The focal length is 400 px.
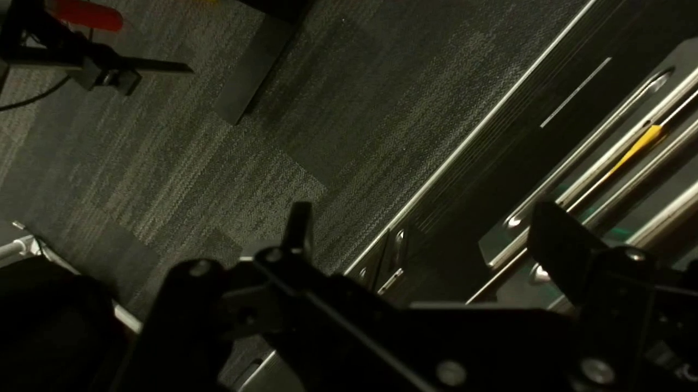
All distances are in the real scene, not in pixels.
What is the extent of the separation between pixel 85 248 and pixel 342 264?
805mm

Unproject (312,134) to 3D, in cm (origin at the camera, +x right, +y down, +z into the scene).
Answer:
(-10.0, -14.1, 98.5)

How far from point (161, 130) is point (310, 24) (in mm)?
491

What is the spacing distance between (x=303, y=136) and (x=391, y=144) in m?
0.219

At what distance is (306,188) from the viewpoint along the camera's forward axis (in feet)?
3.374

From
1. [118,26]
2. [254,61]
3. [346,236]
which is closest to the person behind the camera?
[118,26]

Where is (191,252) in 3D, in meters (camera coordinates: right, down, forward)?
(-0.466, 0.178, 1.152)

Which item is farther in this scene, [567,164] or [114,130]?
[114,130]

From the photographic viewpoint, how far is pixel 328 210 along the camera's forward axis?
103.5 centimetres

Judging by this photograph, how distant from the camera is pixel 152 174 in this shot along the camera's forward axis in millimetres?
1103

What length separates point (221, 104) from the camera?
0.943 meters

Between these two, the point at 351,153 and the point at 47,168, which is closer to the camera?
the point at 351,153

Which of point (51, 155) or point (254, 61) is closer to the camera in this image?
point (254, 61)

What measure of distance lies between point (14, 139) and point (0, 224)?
0.970 ft

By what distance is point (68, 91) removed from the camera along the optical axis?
1.082m

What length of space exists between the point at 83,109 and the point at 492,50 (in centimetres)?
106.5

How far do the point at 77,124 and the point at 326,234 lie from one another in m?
0.758

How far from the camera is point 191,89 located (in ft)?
3.318

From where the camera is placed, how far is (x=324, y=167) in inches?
39.49

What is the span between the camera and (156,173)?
3.610 feet

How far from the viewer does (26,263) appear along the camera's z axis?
1.191 metres

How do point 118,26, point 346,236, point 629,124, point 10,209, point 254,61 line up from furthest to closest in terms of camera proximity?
point 10,209 > point 346,236 > point 254,61 > point 118,26 > point 629,124

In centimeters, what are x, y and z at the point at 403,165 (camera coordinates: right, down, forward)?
(12.3, -6.4, 96.5)
